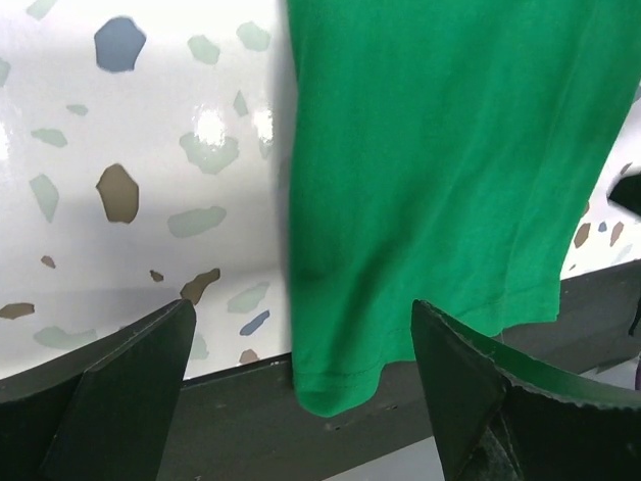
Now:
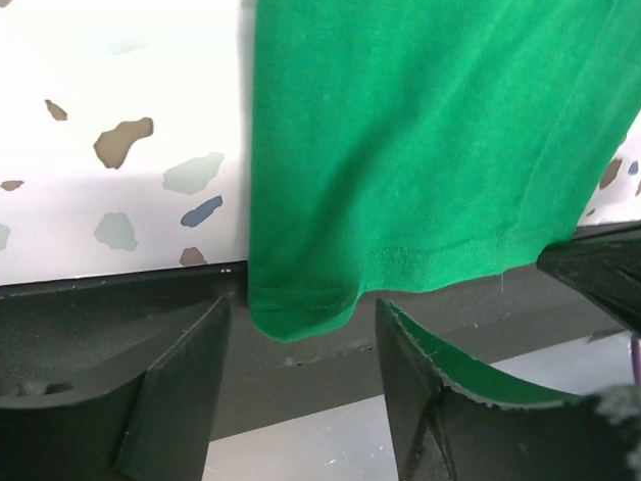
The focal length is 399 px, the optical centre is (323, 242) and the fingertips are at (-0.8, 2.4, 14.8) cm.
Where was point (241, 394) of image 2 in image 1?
[290, 459]
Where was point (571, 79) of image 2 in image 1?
[529, 182]
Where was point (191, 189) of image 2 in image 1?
[247, 309]
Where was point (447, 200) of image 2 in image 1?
[444, 285]
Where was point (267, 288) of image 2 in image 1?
[307, 370]
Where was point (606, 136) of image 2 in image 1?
[569, 212]
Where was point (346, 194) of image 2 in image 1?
[364, 296]
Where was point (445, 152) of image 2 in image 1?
[437, 251]
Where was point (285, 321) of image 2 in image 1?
[325, 398]
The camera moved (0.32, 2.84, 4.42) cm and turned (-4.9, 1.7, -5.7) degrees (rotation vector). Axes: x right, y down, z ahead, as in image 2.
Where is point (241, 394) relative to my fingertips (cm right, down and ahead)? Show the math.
In image 1: (290, 459)
Lens distortion: small
With the camera's turn undone = (290, 459) rotated by (4.9, -1.7, 5.7) degrees = (261, 413)
Shift in x = 261 - 241 = 20 px
Pixels from centre = 261 - 323 = -62 px
Depth = (focal length * move right - pixels from centre * move ahead) / shift = (399 * 0.32 - (-62) * 4.42) / 20 = (127.68 - (-274.04)) / 20 = 401.72 / 20 = 20.1 cm
Right of the camera = (x - centre x) * depth / focal length = (241 - 323) * 20.1 / 399 = -4.1 cm
Down from the camera = (y - centre y) * depth / focal length = (394 - 242) * 20.1 / 399 = 7.7 cm
Offset = (right, down, depth) - fingertips = (-4.1, 7.7, 20.1) - (-0.8, 2.4, 14.8) = (-3.3, 5.3, 5.3) cm
If I closed now, would that point be between the fingertips? no
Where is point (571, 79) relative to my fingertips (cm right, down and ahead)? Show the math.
In image 1: (529, 182)
Lens distortion: small
With the camera's turn undone = (529, 182) rotated by (4.9, -1.7, 5.7) degrees = (524, 168)
Shift in y = 168 - 79 = 89 px
Pixels from centre = 168 - 242 = -74 px
Depth = (focal length * move down - pixels from centre * move ahead) / shift = (399 * 2.84 - (-74) * 4.42) / 89 = (1133.16 - (-327.08)) / 89 = 1460.24 / 89 = 16.4 cm
Right of the camera = (x - centre x) * depth / focal length = (571 - 323) * 16.4 / 399 = 10.2 cm
Down from the camera = (y - centre y) * depth / focal length = (79 - 242) * 16.4 / 399 = -6.7 cm
Offset = (right, down, depth) - fingertips = (10.2, -6.7, 16.4) - (-0.8, 2.4, 14.8) = (11.0, -9.1, 1.6) cm
If I closed now, would that point be between the fingertips? no
